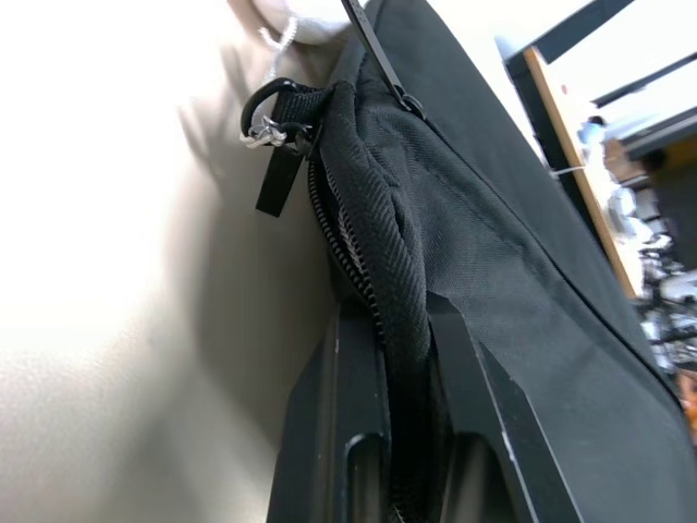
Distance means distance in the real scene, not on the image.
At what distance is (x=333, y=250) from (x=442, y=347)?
3.2 cm

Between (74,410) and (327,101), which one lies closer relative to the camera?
(74,410)

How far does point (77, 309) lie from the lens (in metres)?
0.084

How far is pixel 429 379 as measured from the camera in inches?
2.61

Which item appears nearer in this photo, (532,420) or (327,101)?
(532,420)

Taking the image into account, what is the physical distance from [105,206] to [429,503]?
89 millimetres

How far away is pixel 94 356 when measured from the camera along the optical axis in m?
0.083

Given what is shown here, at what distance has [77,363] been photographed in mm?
80

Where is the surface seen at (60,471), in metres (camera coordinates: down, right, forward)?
(0.037, -0.050, 0.074)

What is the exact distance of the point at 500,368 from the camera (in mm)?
68

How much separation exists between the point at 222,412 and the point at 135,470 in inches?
0.80

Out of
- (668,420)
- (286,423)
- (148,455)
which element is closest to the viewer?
(286,423)

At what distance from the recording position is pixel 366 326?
73 mm

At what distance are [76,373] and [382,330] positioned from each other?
0.058 m

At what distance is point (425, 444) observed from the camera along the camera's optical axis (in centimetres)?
6.7

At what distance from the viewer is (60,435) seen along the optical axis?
0.246 ft

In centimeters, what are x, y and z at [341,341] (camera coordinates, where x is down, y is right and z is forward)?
(1.3, -0.1, 6.9)

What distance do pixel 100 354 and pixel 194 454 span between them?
0.028m

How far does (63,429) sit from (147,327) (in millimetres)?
24

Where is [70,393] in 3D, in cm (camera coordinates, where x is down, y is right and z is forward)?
(2.4, -5.1, 7.8)

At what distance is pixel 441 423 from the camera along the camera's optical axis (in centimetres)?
6.0

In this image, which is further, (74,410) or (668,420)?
(668,420)

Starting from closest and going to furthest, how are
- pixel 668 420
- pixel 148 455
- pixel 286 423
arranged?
pixel 286 423, pixel 148 455, pixel 668 420
